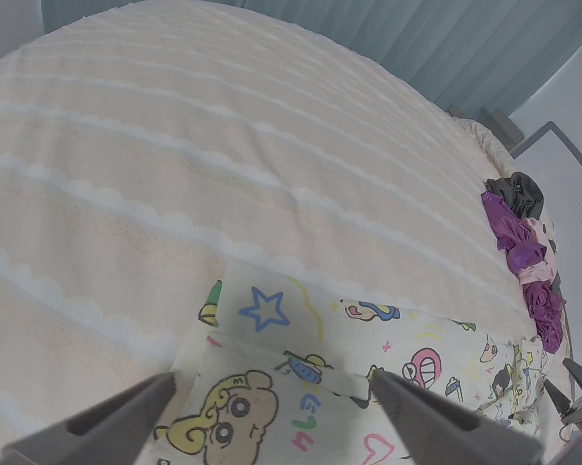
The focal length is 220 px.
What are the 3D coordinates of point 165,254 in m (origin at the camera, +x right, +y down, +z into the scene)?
(-0.081, 0.012, 0.131)

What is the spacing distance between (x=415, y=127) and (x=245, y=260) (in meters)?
0.570

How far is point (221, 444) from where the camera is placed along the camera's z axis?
6.1cm

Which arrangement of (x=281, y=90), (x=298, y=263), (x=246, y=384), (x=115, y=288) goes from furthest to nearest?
(x=281, y=90), (x=298, y=263), (x=115, y=288), (x=246, y=384)

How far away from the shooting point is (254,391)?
0.083 m

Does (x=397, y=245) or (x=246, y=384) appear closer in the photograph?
(x=246, y=384)

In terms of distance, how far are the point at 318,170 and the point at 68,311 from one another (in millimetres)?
243

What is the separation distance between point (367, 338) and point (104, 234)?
0.198 meters

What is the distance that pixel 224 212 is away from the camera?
16.5 centimetres

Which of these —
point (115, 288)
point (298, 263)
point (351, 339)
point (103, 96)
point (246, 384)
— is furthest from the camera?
point (103, 96)

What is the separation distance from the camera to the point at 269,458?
6.5 centimetres

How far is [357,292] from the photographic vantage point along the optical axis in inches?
6.73

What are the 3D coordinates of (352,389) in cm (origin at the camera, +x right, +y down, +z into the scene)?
(3.7, 8.7, 10.5)

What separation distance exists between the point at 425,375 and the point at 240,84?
0.401 m

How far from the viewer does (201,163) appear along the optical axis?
0.601 feet

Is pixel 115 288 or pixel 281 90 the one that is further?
pixel 281 90

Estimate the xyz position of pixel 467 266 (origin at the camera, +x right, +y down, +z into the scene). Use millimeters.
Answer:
(254, 40, 274)

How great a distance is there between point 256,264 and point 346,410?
10.6cm

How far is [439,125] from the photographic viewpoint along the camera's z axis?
66.5 centimetres

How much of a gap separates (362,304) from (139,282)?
0.512 feet

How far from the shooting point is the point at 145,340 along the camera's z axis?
10.0cm

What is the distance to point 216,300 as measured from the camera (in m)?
0.115

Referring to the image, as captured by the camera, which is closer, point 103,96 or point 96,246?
point 96,246
